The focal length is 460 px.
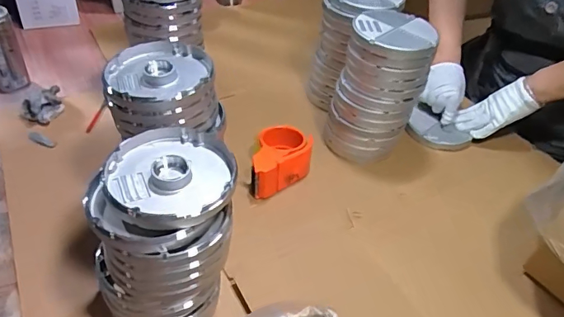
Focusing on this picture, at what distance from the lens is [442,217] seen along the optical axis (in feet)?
2.417

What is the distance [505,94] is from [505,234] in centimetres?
28.4

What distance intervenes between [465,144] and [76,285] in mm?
701

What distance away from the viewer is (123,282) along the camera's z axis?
496 millimetres

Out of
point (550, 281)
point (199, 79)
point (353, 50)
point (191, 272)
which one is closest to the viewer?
point (191, 272)

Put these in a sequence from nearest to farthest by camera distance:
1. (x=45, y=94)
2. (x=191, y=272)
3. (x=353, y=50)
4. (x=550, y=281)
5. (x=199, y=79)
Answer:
(x=191, y=272), (x=199, y=79), (x=550, y=281), (x=353, y=50), (x=45, y=94)

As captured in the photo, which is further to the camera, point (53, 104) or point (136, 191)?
point (53, 104)

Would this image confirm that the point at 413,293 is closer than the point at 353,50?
Yes

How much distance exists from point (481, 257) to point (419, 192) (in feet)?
0.468

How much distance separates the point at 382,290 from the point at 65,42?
0.852 metres

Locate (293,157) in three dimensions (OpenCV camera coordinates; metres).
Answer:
(0.018, -0.002, 0.726)

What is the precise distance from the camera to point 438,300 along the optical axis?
2.176 feet

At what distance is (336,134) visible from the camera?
81.3 cm

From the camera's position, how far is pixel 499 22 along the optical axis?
0.979m

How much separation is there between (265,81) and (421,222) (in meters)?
0.462

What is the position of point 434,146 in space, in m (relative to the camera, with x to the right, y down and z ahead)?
(0.284, -0.022, 0.858)

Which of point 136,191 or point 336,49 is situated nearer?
point 136,191

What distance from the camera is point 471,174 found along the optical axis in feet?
2.676

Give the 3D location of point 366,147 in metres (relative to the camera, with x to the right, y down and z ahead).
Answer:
(0.147, -0.019, 0.797)

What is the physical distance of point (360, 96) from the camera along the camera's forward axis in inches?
29.73

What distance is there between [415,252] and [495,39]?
1.850 feet

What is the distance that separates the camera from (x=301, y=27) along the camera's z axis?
3.818 ft

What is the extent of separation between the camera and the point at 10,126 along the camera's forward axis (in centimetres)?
80.8
